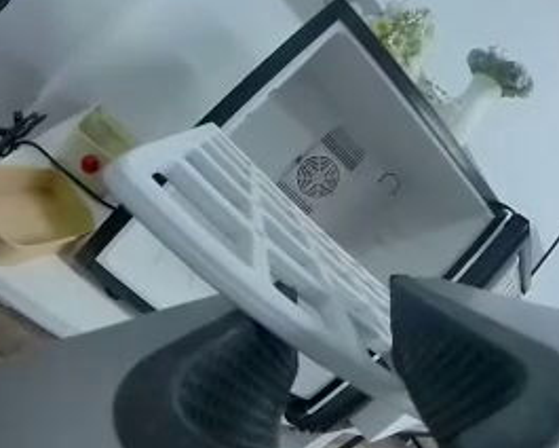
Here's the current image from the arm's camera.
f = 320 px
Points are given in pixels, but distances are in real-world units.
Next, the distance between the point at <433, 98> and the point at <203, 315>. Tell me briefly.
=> Straight line: 43.3 centimetres.
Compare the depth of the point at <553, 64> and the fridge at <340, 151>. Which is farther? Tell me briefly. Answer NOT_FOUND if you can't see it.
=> That would be the point at <553, 64>.
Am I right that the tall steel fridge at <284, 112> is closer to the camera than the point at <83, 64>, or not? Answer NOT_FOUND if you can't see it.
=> NOT_FOUND
